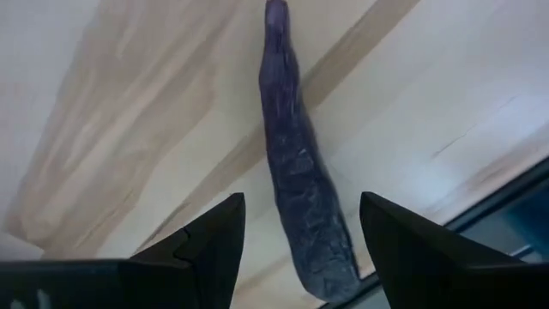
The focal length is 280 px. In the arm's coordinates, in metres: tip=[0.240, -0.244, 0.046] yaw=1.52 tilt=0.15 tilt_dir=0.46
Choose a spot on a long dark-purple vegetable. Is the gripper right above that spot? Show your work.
Long dark-purple vegetable: at (297, 172)
Where the gripper would land: (294, 173)
Error right in the picture ≈ 0.001 m
Error up in the picture ≈ 0.000 m
Picture right, in the arm's axes = (cos(yaw), sin(yaw)) = (cos(1.52), sin(1.52)) = (0.051, 0.999)
Picture up, in the arm's axes = (-sin(yaw), cos(yaw)) = (-0.999, 0.051)
Move = error right * picture right + error up * picture up = 0.001 * (0.051, 0.999) + 0.000 * (-0.999, 0.051) = (0.000, 0.001) m
New position = tip + move = (0.240, -0.244) + (0.000, 0.001) = (0.240, -0.243) m
Length of the move = sqrt(0.000^2 + 0.001^2) = 0.001 m
Lined up (within 0.02 m)? 0.001 < 0.02, so yes
